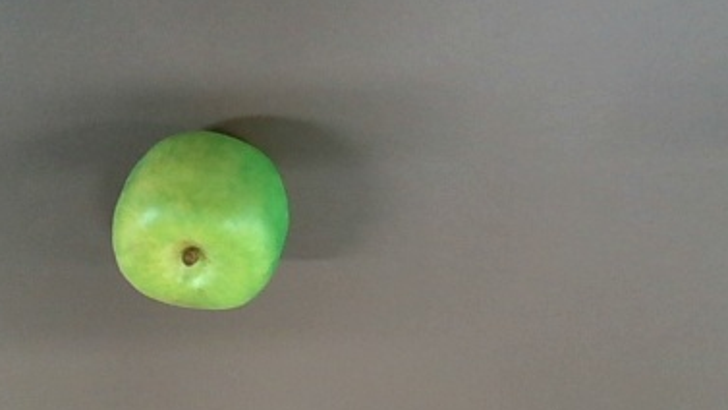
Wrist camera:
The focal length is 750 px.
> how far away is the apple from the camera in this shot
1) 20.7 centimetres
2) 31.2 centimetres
2
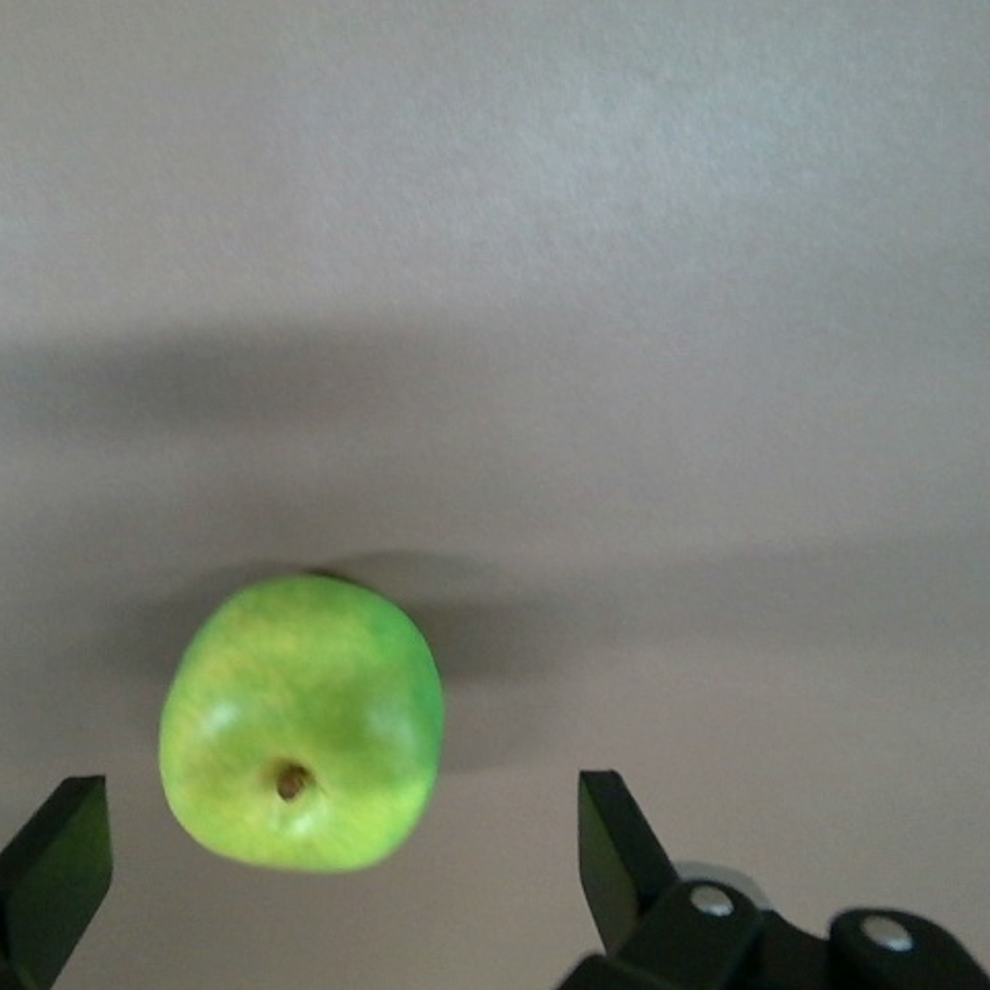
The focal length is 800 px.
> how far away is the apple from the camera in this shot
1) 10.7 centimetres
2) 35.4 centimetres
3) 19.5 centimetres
3
